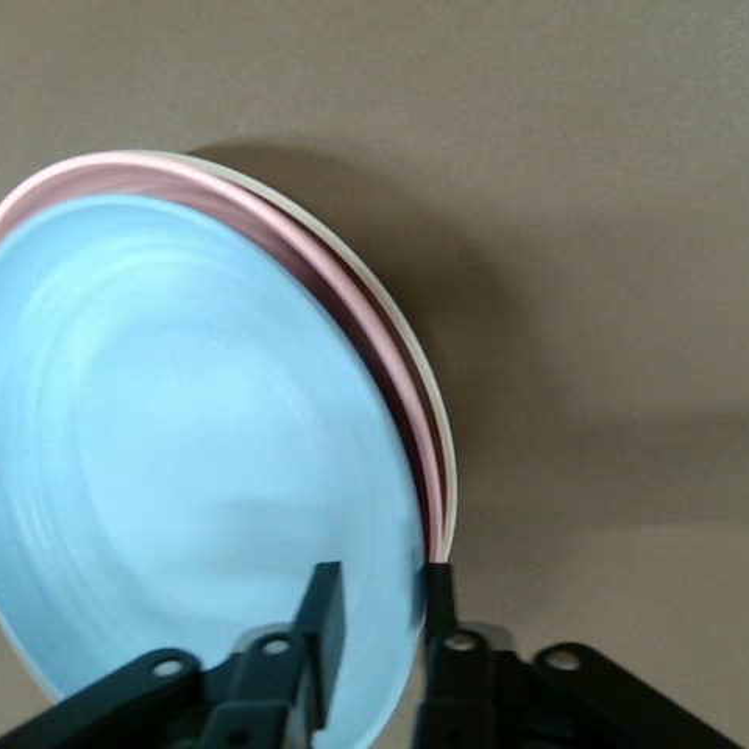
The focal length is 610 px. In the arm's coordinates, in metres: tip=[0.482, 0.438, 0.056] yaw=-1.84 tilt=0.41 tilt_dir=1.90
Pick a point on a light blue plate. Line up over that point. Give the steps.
Light blue plate: pixel (172, 437)
Going straight down, the gripper lands at: (397, 568)
Offset right in the image ≈ -0.085 m
Offset up in the image ≈ 0.024 m
Image right, in the arm's axes = (cos(yaw), sin(yaw)) = (cos(-1.84), sin(-1.84)) = (-0.266, -0.964)
Image up, in the arm's axes = (-sin(yaw), cos(yaw)) = (0.964, -0.266)
Move = offset right × image right + offset up × image up = -0.085 × (-0.266, -0.964) + 0.024 × (0.964, -0.266) = (0.046, 0.076) m
New position = tip + move = (0.482, 0.438) + (0.046, 0.076) = (0.528, 0.514) m
Length of the move = √(0.046² + 0.076²) = 0.089 m
Lined up to begin with (within 0.02 m)? 0.089 ≥ 0.02, so no
